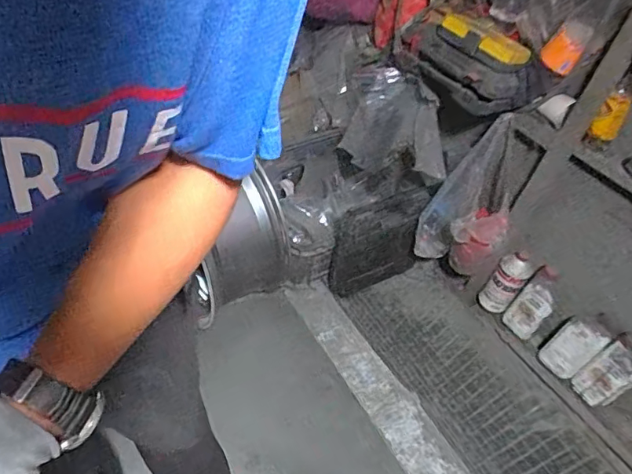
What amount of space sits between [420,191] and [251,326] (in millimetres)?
595

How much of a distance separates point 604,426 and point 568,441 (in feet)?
0.30

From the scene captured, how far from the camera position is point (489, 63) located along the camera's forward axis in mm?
1122

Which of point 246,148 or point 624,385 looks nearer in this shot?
point 246,148

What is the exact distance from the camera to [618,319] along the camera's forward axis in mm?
1301

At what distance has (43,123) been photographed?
21.0cm

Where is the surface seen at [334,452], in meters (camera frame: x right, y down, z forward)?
(0.036, 0.500, 1.177)

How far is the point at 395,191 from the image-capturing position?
1525 millimetres

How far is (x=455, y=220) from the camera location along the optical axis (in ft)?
4.39

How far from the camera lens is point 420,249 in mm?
1437

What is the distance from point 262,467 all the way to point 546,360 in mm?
785

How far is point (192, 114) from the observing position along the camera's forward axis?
269 millimetres

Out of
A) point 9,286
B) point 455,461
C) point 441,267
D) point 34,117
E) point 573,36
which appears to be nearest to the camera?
point 34,117

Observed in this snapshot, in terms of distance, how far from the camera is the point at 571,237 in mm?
1300

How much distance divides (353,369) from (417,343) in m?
0.20

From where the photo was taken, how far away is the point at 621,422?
4.357 feet

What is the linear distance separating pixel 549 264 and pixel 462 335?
30.5 cm

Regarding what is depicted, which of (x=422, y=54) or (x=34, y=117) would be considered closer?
(x=34, y=117)

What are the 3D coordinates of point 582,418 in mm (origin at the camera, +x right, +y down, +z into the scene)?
(653, 452, 1343)

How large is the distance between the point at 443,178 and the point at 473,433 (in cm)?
64.5

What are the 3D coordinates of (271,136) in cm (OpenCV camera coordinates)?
(-2.7, -5.9, 29.3)

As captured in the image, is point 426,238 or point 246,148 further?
point 426,238

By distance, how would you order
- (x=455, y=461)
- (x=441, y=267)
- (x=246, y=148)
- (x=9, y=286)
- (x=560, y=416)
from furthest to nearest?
(x=441, y=267) → (x=560, y=416) → (x=455, y=461) → (x=9, y=286) → (x=246, y=148)
